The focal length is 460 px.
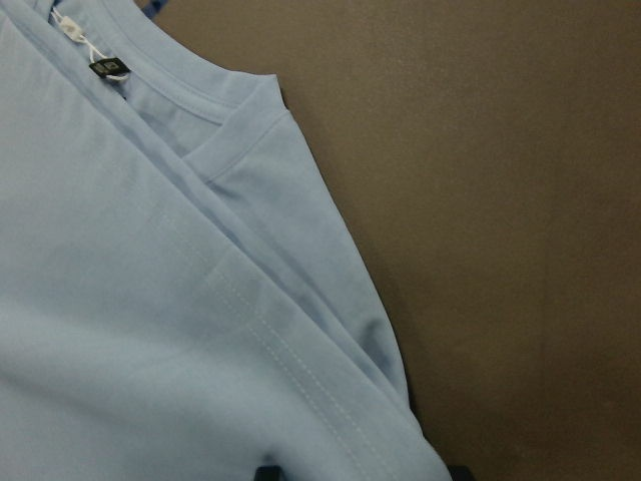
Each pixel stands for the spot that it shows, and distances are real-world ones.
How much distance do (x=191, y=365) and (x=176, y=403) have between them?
0.049 ft

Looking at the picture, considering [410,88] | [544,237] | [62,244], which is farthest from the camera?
[62,244]

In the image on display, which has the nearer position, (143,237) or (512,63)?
(512,63)

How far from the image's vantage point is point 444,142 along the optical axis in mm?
169

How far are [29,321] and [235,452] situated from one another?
0.414 feet

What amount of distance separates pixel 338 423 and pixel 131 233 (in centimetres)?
12.4

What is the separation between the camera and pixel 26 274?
22.8 cm

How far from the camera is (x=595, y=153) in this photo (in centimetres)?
15.1

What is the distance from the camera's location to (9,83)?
0.26 m

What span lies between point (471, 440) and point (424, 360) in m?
0.03

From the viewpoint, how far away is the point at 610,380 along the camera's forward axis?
137 millimetres

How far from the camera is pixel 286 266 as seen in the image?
180 millimetres

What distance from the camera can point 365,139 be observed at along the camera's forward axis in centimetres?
18.0

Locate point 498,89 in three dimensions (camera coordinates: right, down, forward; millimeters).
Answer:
(63, -53, 166)

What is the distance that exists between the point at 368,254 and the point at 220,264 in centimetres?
6.1

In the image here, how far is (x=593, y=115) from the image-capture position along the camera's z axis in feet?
0.50

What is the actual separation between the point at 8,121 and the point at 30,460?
0.580ft

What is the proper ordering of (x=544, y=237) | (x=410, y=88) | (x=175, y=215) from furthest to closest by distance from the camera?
(x=175, y=215) > (x=410, y=88) > (x=544, y=237)

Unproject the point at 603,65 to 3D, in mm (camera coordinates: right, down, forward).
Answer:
(95, -58, 155)

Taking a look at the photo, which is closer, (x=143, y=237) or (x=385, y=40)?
(x=385, y=40)

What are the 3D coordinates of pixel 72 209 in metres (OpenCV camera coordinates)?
(-0.121, -0.014, 0.225)

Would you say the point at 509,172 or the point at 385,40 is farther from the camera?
the point at 385,40

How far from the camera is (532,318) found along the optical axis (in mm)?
148
